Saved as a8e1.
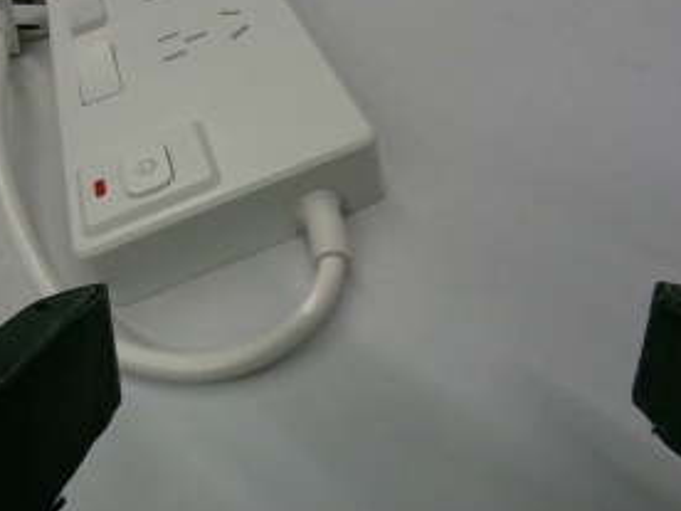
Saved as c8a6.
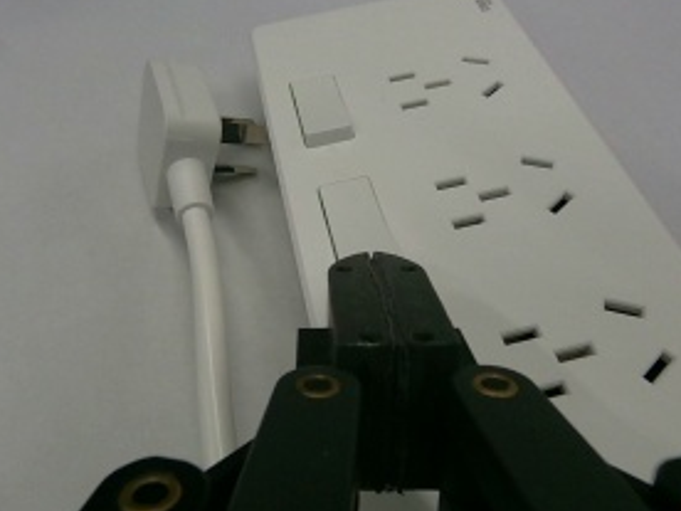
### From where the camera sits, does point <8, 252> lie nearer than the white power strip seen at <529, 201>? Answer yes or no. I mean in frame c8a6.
No.

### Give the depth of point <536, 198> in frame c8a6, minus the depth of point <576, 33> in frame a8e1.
-5.9 cm.

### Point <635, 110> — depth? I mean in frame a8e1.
16.7 cm.

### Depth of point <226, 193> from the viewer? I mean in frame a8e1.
13.8 cm.

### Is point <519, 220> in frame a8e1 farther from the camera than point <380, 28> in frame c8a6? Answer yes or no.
No.

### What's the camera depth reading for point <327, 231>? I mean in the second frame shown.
13.2 cm.

